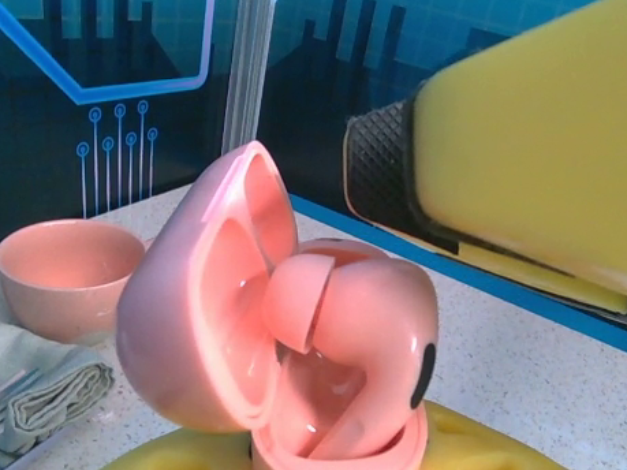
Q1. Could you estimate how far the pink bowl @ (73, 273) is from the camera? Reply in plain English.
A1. The pink bowl @ (73, 273) appears at a camera distance of 49.3 cm.

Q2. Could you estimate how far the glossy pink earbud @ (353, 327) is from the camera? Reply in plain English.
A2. The glossy pink earbud @ (353, 327) appears at a camera distance of 7.1 cm.

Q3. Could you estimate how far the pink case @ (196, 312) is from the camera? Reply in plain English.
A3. The pink case @ (196, 312) appears at a camera distance of 6.4 cm.

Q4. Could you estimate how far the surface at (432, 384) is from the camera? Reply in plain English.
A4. The surface at (432, 384) appears at a camera distance of 49.6 cm.

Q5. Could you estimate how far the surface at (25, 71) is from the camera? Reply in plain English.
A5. The surface at (25, 71) appears at a camera distance of 53.1 cm.

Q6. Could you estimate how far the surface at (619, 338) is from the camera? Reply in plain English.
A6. The surface at (619, 338) appears at a camera distance of 64.8 cm.

